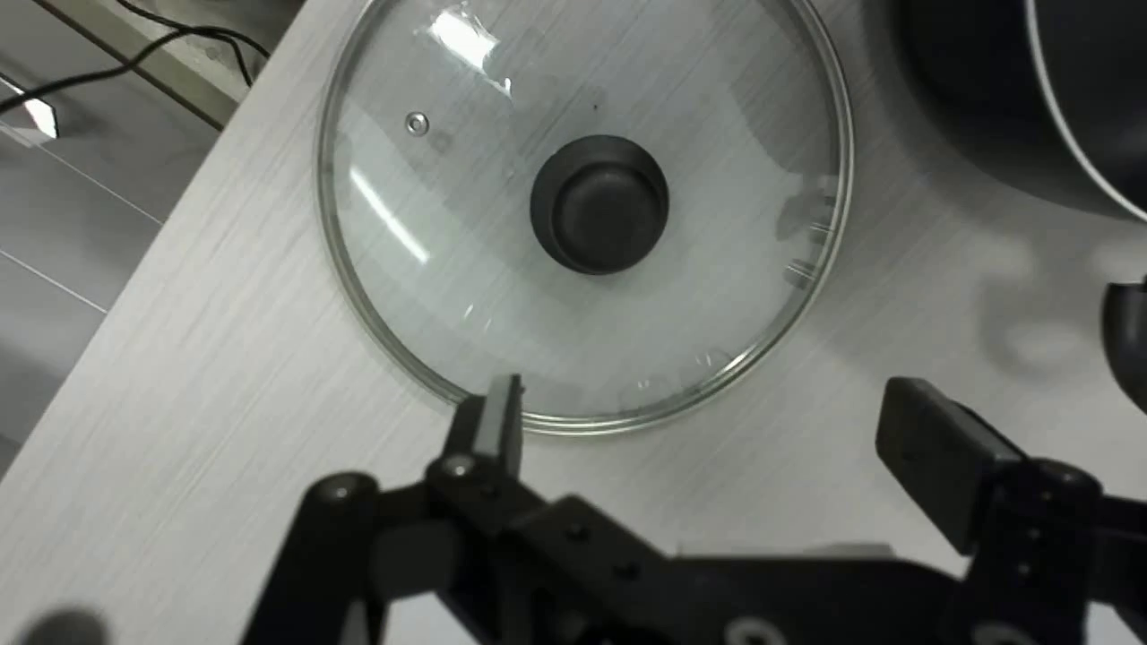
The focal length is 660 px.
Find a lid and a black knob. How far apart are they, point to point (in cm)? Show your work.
Lid: pixel (587, 150), depth ≈ 26.3 cm
Black knob: pixel (599, 200), depth ≈ 25.5 cm
Difference across the image ≈ 2.2 cm
Depth difference = 26.3 − 25.5 = 0.8 cm
Straight-line distance = √(difference across the image² + depth difference²) = √(2.2² + 0.8²) = 2.3 cm
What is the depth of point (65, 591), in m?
0.36
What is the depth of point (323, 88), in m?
0.28
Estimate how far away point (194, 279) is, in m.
0.31
